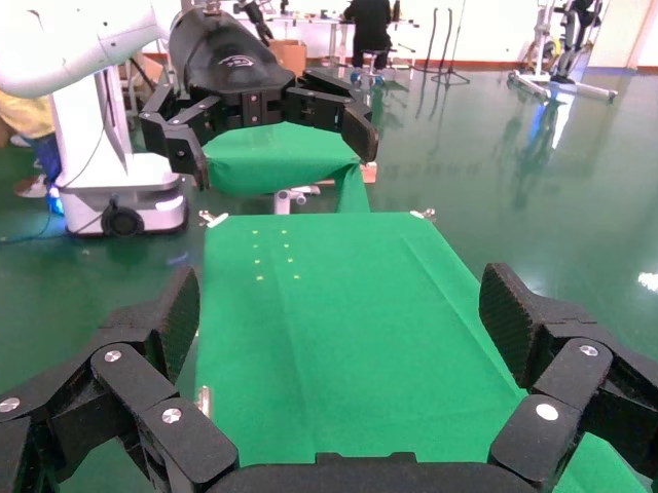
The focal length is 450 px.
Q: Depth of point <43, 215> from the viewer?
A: about 1.997m
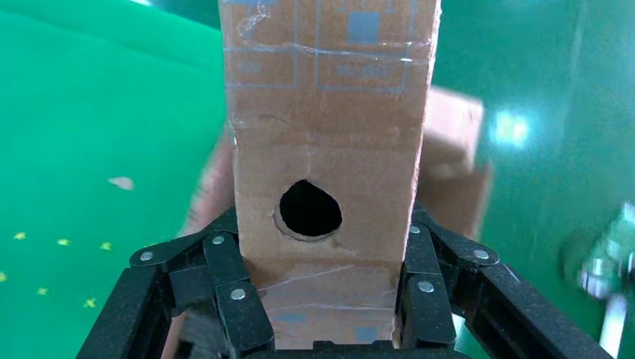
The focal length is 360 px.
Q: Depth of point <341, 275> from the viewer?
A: about 0.106m
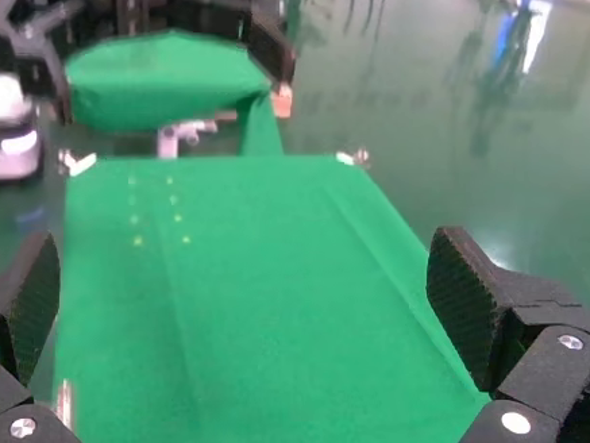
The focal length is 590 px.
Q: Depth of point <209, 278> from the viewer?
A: about 0.827m
